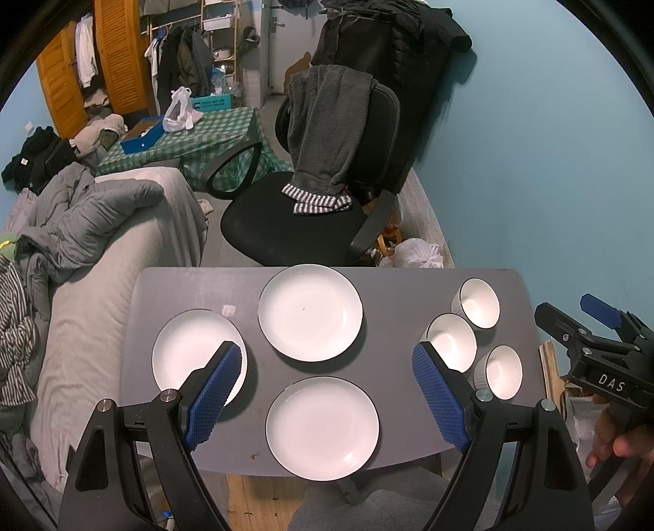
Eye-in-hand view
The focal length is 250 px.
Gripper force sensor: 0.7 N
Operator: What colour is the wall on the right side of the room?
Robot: The wall is light blue.
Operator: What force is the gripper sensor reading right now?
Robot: The gripper force sensor reads 0.7 N.
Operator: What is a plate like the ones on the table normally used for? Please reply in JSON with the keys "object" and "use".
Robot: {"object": "plate", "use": "serving and eating food"}
Operator: Estimate depth: the spot at pixel (255, 83).
Robot: 171.0 cm
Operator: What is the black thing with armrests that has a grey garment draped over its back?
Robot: An office chair.
